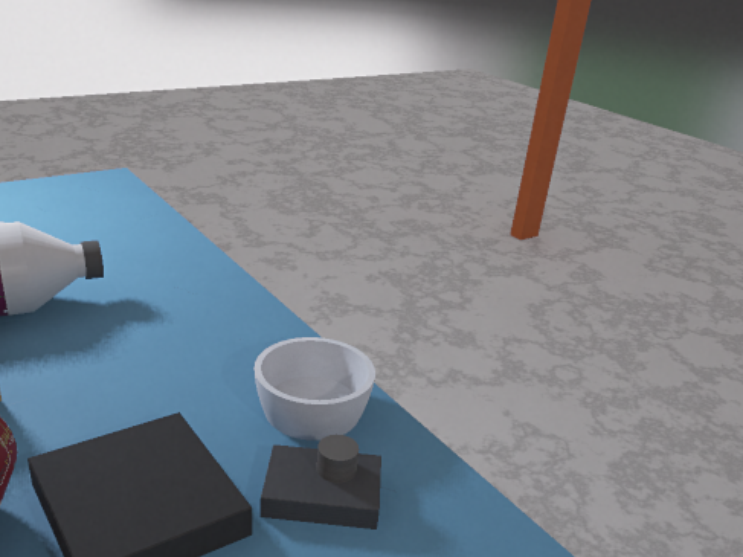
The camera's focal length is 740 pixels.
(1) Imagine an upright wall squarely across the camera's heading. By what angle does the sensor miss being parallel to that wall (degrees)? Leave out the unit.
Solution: 26
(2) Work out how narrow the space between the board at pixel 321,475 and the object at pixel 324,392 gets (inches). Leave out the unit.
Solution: 0.8
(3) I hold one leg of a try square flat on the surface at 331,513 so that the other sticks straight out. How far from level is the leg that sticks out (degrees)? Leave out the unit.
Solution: 1
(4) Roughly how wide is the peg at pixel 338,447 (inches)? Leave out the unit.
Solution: 0.9
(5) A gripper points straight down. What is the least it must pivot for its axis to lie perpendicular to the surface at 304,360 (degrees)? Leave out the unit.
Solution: 78
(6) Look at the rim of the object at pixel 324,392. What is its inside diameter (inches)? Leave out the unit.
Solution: 2.7
